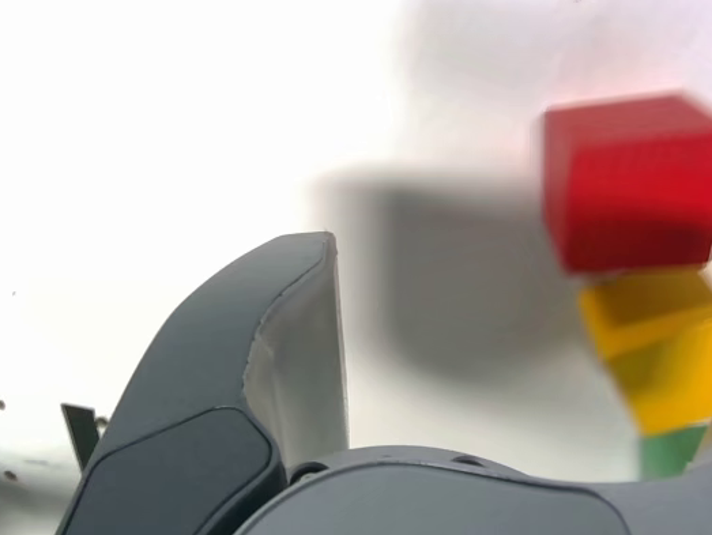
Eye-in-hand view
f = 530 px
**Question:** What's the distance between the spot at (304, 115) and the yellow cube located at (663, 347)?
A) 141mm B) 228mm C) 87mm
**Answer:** A

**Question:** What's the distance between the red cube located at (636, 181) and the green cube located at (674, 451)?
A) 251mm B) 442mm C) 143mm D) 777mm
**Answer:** C

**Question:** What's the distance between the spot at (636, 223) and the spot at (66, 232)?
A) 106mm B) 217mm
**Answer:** B

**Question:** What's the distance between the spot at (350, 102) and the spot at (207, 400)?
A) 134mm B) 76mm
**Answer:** A

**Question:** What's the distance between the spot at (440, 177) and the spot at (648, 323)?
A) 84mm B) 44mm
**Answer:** A

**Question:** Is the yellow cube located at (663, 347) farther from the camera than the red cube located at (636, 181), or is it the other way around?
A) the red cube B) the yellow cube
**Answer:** B

